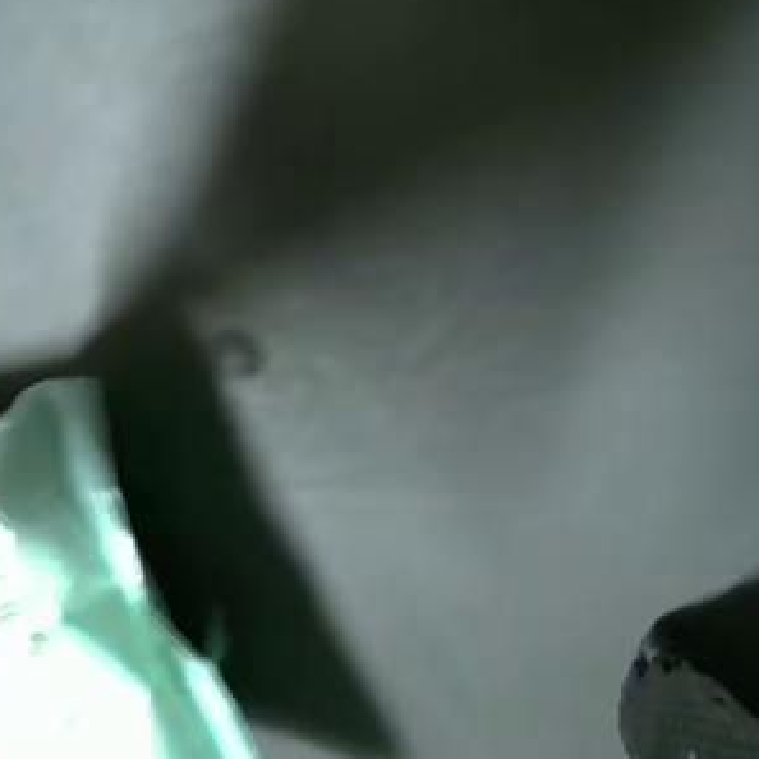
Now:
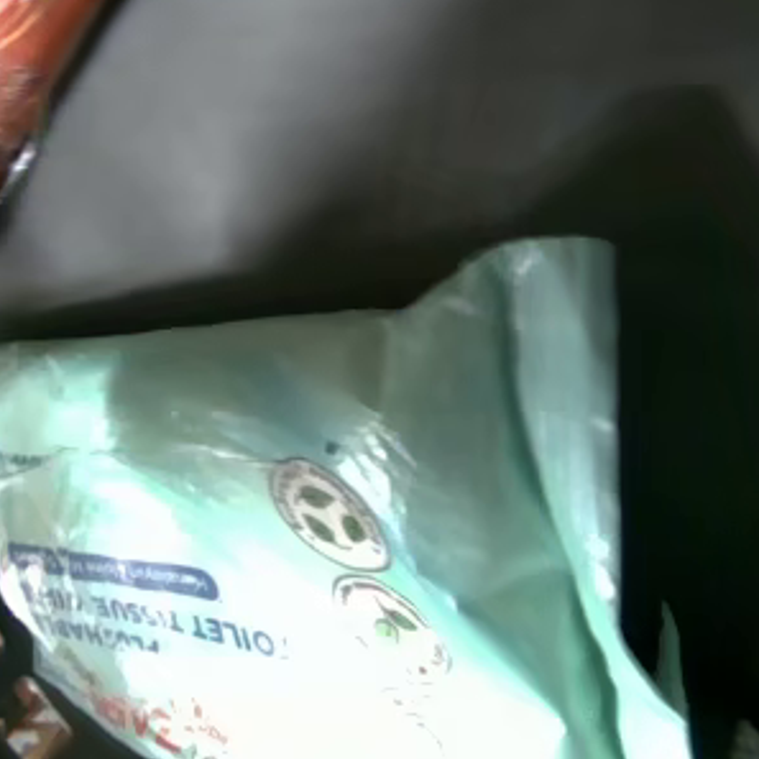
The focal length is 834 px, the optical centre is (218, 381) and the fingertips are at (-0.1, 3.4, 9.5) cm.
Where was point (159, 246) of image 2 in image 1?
out of view
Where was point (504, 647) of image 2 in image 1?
[99, 639]
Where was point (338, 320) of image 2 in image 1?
out of view
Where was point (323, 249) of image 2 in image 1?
out of view
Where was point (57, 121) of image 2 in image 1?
out of view
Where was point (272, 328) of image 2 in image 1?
out of view
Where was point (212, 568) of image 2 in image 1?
out of view
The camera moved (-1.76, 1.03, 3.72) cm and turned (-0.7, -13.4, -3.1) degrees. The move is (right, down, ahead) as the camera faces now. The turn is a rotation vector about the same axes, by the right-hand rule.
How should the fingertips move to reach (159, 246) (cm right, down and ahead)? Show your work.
Match in image 1: out of view, so can't triangulate
Depth ≈ 10.2 cm
Right of the camera = (x - centre x) · depth / focal length = (159 - 218) · 10.2 / 834 = -0.7 cm
Down from the camera = (y - centre y) · depth / focal length = (246 - 381) · 10.2 / 834 = -1.7 cm
Offset = (right, down, depth) - fingertips = (-0.7, -1.7, 10.2) - (-0.1, 3.4, 9.5) = (-0.6, -5.1, 0.7) cm
If I closed now, would that point be between the fingertips? no
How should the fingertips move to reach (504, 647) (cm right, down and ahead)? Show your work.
Match in image 1: (99, 639)
Lens distortion: small
Without the rotation = (99, 639) rotated by (0.7, 13.4, 3.1) degrees = (282, 624)
Disparity in x = 282 - 504 = -222 px
Pixels from centre = 282 - 218 = 64 px
Depth = (focal length · move right - pixels from centre · move ahead) / disparity = (834 · (-1.76) - 64 · 3.72) / (-222) = (-1467.84 - 238.08) / (-222) = -1705.92 / (-222) = 7.7 cm
Right of the camera = (x - centre x) · depth / focal length = (504 - 218) · 7.7 / 834 = 2.6 cm
Down from the camera = (y - centre y) · depth / focal length = (647 - 381) · 7.7 / 834 = 2.5 cm
Offset = (right, down, depth) - fingertips = (2.6, 2.5, 7.7) - (-0.1, 3.4, 9.5) = (2.7, -0.9, -1.8) cm
If I closed now, would that point be between the fingertips? maybe
